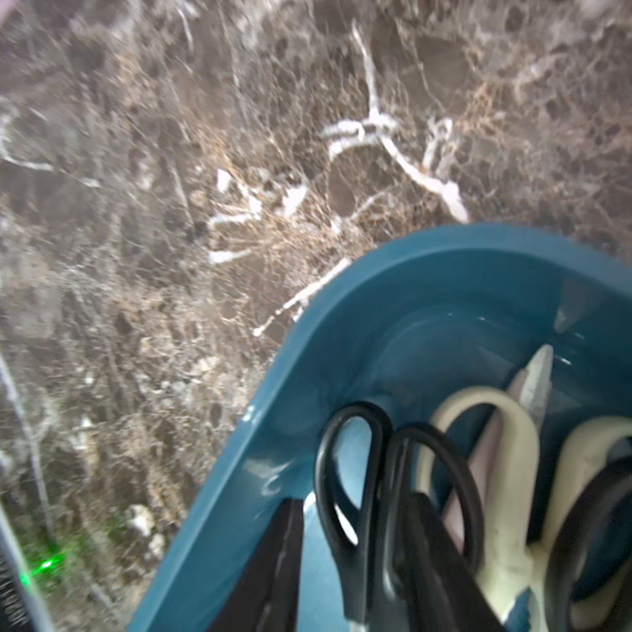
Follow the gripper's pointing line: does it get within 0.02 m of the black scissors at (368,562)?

nope

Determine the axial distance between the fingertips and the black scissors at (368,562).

Roughly 0.4 in.

